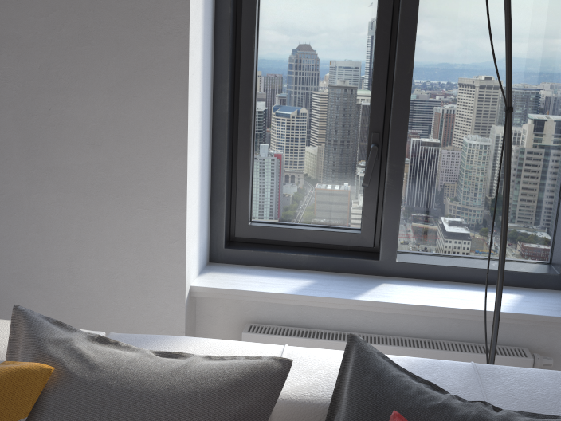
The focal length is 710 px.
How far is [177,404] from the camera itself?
118 cm

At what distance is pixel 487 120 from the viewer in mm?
2501

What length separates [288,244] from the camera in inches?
105

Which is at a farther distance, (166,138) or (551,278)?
(551,278)

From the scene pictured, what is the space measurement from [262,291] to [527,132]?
109 centimetres

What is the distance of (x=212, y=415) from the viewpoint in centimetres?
119

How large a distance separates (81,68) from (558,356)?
1783mm

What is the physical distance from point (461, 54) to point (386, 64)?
10.4 inches

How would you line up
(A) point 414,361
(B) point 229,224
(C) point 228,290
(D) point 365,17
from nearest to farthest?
1. (A) point 414,361
2. (C) point 228,290
3. (D) point 365,17
4. (B) point 229,224

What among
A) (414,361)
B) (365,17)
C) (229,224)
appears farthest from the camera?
(229,224)

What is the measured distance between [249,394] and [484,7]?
5.68 ft

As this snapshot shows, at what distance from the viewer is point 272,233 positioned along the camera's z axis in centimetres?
263

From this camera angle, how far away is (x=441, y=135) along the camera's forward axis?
253 cm

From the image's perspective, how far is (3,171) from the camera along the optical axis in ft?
7.44

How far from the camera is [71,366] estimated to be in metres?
1.23

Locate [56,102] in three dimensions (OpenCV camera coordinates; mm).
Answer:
(-694, -334, 2199)

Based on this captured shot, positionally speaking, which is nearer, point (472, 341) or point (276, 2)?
point (472, 341)

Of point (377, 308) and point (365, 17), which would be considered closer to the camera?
point (377, 308)

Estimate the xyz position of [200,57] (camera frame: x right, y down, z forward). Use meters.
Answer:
(-0.25, -0.49, 2.26)

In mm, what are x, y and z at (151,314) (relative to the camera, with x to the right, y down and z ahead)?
(-421, 341, 2306)

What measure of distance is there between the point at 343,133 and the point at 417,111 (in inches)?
10.8

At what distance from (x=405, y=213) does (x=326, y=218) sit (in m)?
0.29

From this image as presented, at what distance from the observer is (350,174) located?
2.60 metres
